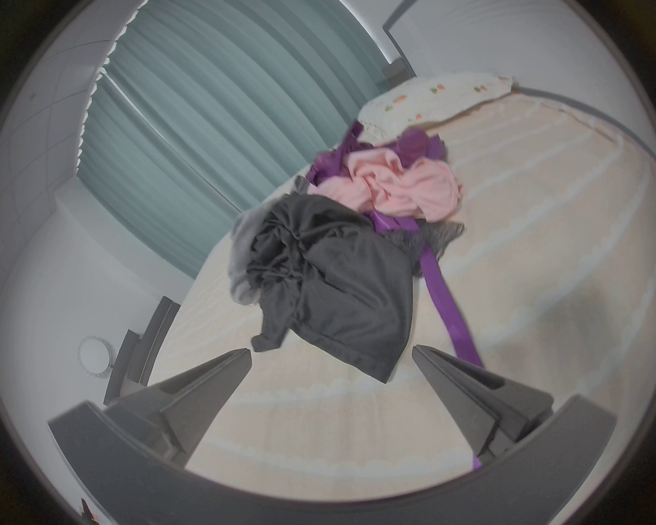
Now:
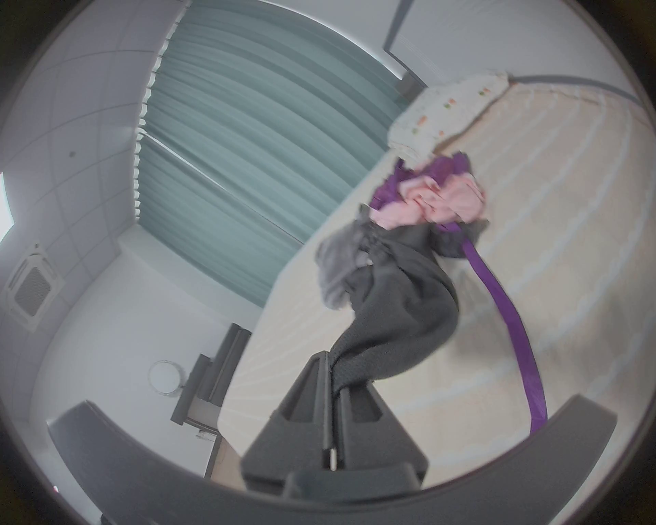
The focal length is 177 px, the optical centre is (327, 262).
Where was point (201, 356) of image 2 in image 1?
[129, 332]
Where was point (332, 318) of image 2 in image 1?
[242, 315]
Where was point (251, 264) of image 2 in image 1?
[188, 232]
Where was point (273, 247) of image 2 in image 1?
[214, 216]
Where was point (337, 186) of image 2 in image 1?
[295, 161]
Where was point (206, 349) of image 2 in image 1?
[135, 324]
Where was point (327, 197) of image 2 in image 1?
[282, 171]
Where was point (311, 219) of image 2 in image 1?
[260, 192]
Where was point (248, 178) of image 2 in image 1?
[198, 134]
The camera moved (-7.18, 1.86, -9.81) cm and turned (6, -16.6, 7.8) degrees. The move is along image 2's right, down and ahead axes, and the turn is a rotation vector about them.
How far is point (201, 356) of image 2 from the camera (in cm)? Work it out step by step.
Match in image 1: (129, 332)
Lens distortion: too large to triangulate
Depth by eye ≈ 189.0 cm
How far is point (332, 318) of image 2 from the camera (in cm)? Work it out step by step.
Match in image 1: (242, 315)
Lens distortion: too large to triangulate
Depth by eye ≈ 47.7 cm
